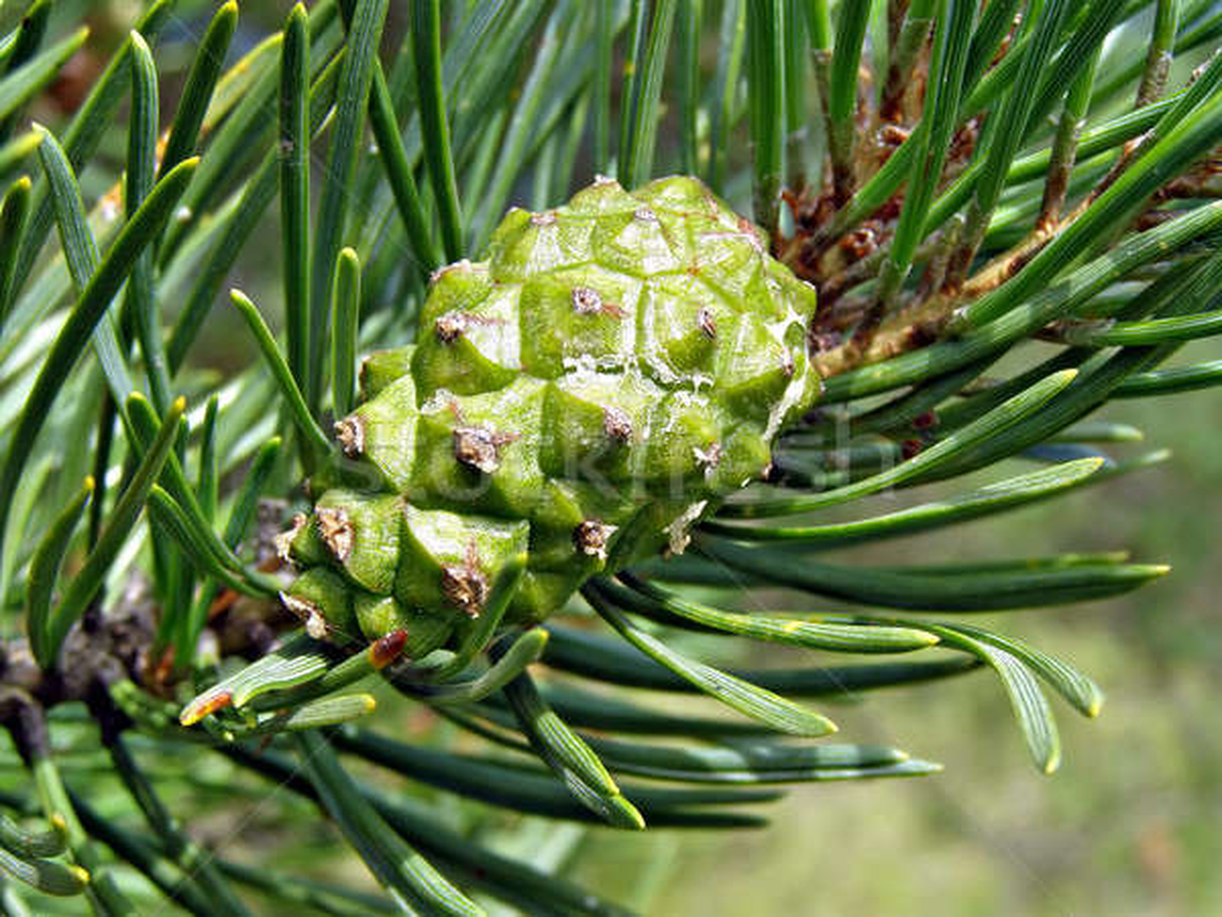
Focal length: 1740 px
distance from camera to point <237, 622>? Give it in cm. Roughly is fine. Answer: around 15 centimeters
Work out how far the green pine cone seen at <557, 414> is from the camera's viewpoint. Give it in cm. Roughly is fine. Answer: around 12 centimeters
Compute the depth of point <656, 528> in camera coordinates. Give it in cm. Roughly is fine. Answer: around 12 centimeters
